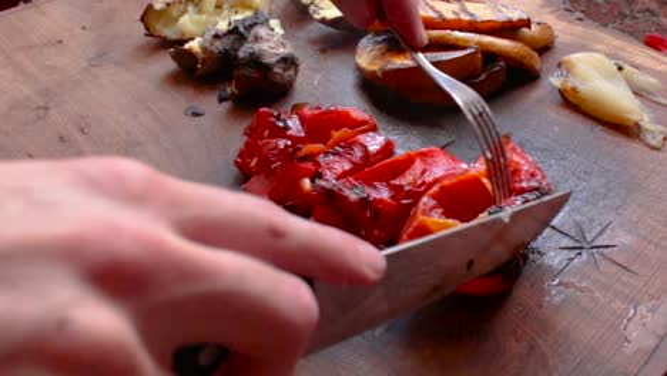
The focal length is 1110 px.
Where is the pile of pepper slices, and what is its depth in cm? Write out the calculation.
Position in the image: (375, 180)
Edge pixels: (244, 145), (549, 191)
Apparent size = √((549 − 244)² + (191 − 145)²) = 308 px
True size ≈ 15.5 cm
Depth = focal length × true size / apparent size = 1110 × 15.5 / 308 = 55.9 cm
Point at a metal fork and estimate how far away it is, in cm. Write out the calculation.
Position in the image: (478, 124)
Edge pixels: (396, 33), (510, 192)
Apparent size = √((510 − 396)² + (192 − 33)²) = 196 px
True size ≈ 9.7 cm
Depth = focal length × true size / apparent size = 1110 × 9.7 / 196 = 54.9 cm
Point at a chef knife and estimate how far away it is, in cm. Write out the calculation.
Position in the image: (429, 269)
Edge pixels: (312, 338), (569, 195)
Apparent size = √((569 − 312)² + (338 − 195)²) = 294 px
True size ≈ 12.2 cm
Depth = focal length × true size / apparent size = 1110 × 12.2 / 294 = 46.1 cm
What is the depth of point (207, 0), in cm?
71.8
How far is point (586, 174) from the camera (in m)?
0.603
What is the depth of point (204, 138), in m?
0.627
